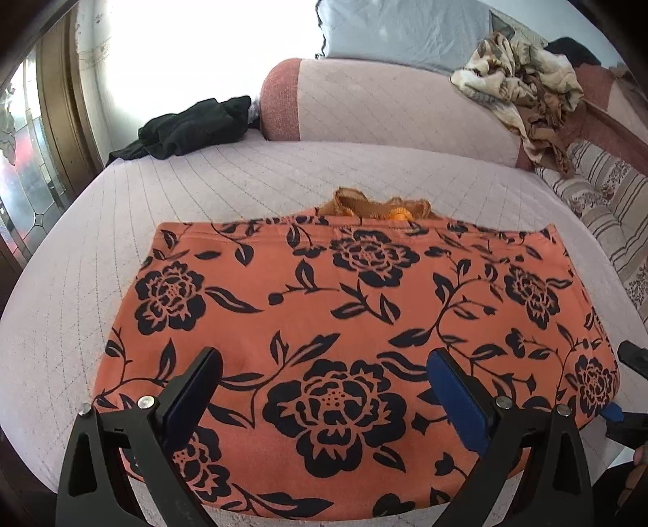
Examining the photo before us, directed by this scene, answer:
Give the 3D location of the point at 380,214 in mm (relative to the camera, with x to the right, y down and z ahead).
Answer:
(65, -74, 274)

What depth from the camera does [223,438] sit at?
0.109 meters

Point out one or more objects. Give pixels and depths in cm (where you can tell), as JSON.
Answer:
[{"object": "striped floral cover", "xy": [608, 211]}, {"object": "pale quilted sofa seat", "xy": [242, 178], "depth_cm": 36.3}, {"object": "glass door", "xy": [28, 161]}, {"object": "black garment", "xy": [190, 127], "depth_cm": 40.8}, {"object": "grey cushion", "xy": [388, 32]}]

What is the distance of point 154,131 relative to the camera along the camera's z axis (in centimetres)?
44.0

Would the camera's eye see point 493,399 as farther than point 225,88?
No

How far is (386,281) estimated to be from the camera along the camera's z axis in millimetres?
189

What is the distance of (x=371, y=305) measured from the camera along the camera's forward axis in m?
0.174

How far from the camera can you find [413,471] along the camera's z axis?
0.309 ft

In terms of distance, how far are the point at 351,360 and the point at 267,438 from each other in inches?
2.69

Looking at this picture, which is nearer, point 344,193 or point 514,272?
point 514,272

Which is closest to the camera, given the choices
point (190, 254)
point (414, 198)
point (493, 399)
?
point (493, 399)

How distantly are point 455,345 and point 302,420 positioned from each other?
4.31 inches

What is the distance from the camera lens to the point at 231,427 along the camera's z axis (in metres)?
0.114

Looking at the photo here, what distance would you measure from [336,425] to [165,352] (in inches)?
4.83

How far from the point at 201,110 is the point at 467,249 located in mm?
602

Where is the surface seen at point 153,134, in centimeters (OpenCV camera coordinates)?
(-44.0, -37.2, 44.8)

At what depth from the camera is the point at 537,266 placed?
0.205 meters

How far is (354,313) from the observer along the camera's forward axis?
17.0 centimetres
